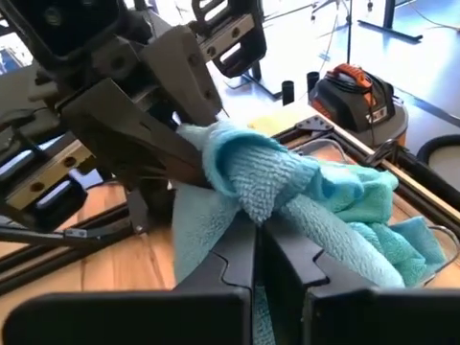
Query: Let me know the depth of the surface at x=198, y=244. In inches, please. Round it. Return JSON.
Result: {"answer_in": 5}
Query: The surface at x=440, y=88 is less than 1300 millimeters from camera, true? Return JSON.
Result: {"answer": false}
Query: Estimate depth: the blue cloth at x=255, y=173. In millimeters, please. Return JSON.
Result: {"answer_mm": 101}
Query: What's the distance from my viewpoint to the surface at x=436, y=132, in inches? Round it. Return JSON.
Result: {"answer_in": 74}
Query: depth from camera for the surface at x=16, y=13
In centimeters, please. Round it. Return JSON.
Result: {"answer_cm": 13}
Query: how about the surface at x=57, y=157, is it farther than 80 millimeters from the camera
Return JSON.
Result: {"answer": true}
